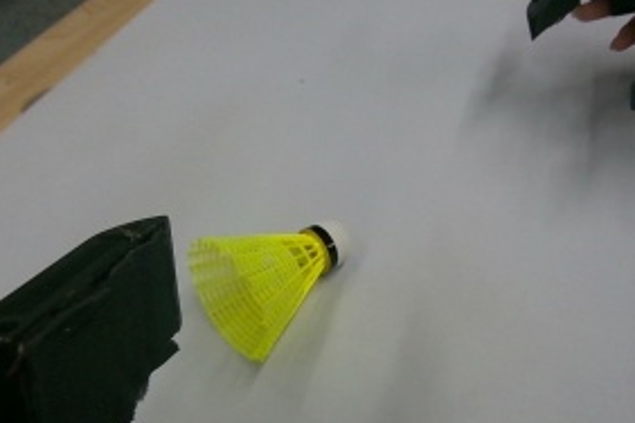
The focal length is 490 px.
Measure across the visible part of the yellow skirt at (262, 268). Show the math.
True span ≈ 5.1 cm
Endpoints: (223, 237), (304, 301)
Apparent span = √((304 − 223)² + (301 − 237)²) = 103 px
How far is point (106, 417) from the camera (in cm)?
6.8
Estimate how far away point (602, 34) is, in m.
0.420
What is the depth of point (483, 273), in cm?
27.3
